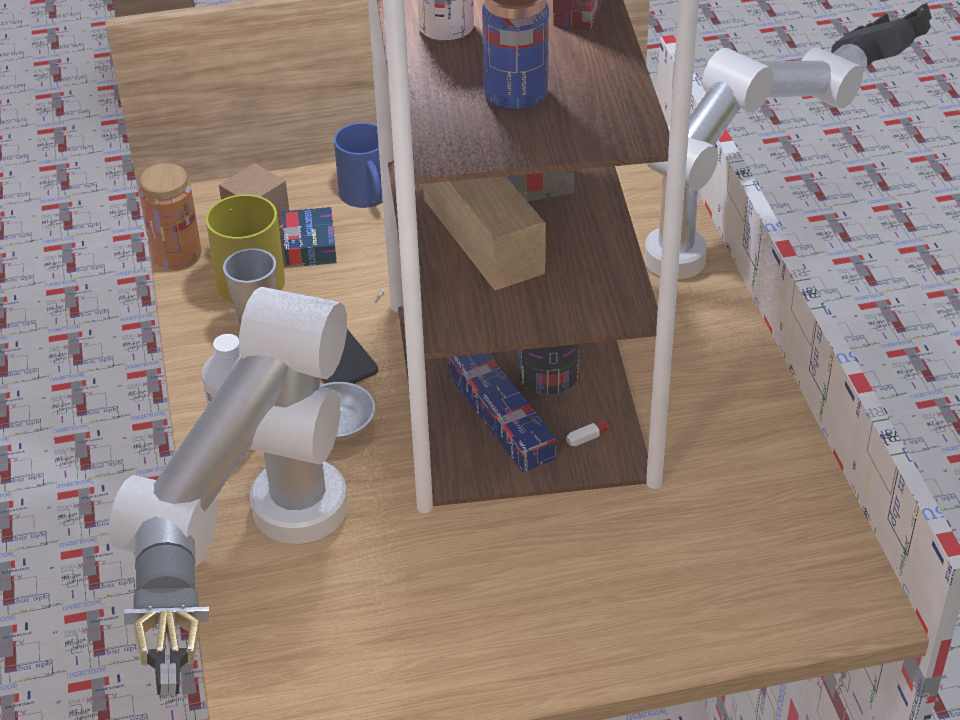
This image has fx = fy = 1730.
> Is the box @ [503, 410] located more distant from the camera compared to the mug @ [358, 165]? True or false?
false
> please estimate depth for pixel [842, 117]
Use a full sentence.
Seen from the camera, pixel [842, 117] lies at a depth of 4.11 m.
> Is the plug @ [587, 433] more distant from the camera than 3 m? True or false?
false
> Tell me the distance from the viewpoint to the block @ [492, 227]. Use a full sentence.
Seen from the camera, the block @ [492, 227] lies at a depth of 1.88 m.
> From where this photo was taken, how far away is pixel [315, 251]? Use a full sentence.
The camera is separated from pixel [315, 251] by 2.32 m.
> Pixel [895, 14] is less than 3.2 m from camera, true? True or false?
false
